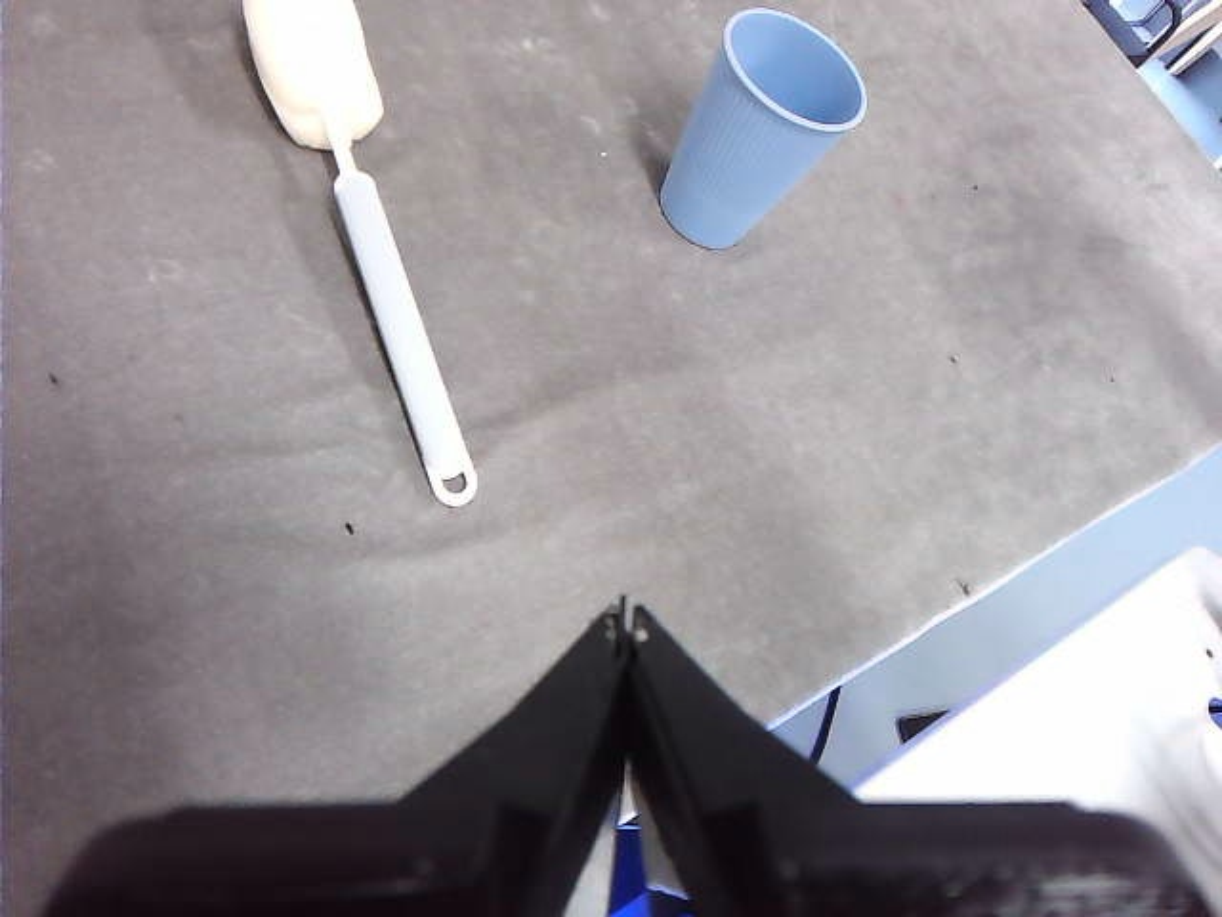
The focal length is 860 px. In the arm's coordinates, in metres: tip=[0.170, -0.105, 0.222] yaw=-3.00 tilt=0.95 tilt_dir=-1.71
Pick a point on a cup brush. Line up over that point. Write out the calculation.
Cup brush: pixel (382, 285)
Spot straight below the gripper: (404, 834)
Error right in the image ≈ -0.042 m
Error up in the image ≈ 0.224 m
Image right, in the arm's axes = (cos(yaw), sin(yaw)) = (cos(-3.00), sin(-3.00)) = (-0.990, -0.141)
Image up, in the arm's axes = (-sin(yaw), cos(yaw)) = (0.141, -0.990)
Move = error right × image right + error up × image up = -0.042 × (-0.990, -0.141) + 0.224 × (0.141, -0.990) = (0.073, -0.216) m
New position = tip + move = (0.170, -0.105) + (0.073, -0.216) = (0.243, -0.321) m
Distance to move = √(0.073² + (-0.216)²) = 0.228 m
Lined up to begin with (within 0.02 m)? 0.228 ≥ 0.02, so no
